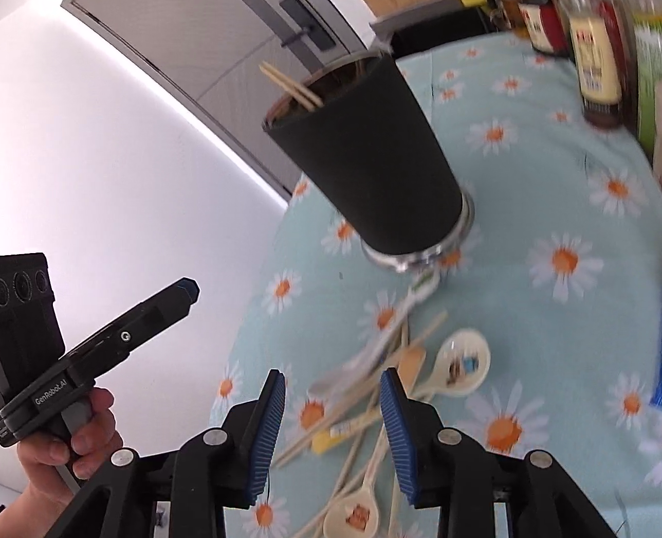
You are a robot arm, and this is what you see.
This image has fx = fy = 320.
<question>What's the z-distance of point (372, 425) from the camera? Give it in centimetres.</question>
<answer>Roughly 21.2 centimetres.</answer>
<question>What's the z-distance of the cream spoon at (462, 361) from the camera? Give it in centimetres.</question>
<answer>Roughly 20.0 centimetres.</answer>
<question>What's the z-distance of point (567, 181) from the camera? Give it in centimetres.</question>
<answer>Roughly 21.9 centimetres.</answer>
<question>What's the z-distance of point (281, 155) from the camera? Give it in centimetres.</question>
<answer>Roughly 159.9 centimetres.</answer>
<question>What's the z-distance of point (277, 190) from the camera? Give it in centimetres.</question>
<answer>Roughly 184.5 centimetres.</answer>
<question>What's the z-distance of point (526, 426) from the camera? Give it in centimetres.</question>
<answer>Roughly 15.0 centimetres.</answer>
